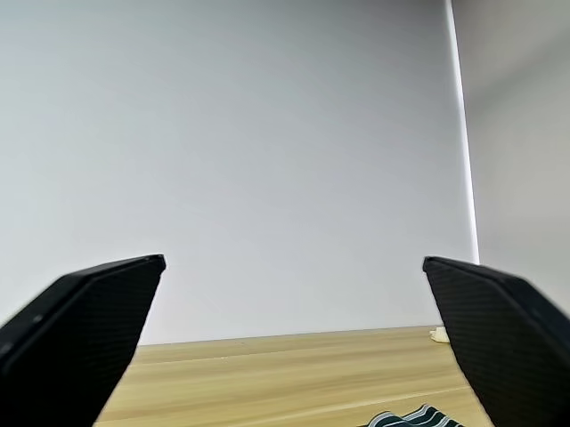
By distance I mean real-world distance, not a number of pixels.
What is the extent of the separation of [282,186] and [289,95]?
0.900ft

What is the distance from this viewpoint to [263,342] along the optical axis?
69.3 centimetres

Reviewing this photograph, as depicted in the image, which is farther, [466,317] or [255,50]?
[255,50]

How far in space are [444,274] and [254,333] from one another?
0.715m

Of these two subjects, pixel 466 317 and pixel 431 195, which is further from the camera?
pixel 431 195

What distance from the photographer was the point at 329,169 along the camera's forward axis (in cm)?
82.6

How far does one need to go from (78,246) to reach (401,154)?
951 mm

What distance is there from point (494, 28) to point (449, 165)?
485 millimetres

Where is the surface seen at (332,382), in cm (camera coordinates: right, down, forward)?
(7.9, 27.3, 48.7)

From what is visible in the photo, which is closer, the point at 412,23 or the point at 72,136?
the point at 72,136

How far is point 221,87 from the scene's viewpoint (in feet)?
2.424

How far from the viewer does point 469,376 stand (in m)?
0.069

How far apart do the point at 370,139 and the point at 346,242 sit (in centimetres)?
35.0

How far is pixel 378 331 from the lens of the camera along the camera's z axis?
2.694 feet

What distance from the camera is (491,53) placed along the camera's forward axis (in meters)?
0.929

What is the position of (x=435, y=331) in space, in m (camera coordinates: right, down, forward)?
(0.433, 0.296, 0.796)

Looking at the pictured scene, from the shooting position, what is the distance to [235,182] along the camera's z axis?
0.729 meters

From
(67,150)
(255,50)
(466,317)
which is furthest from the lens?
(255,50)

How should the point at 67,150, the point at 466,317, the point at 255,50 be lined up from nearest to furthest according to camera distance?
the point at 466,317, the point at 67,150, the point at 255,50

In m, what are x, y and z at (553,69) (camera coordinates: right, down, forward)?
(0.783, -0.478, 0.777)

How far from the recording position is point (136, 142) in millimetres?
659

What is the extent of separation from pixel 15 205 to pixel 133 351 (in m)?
0.734

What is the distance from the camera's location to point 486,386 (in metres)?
0.062
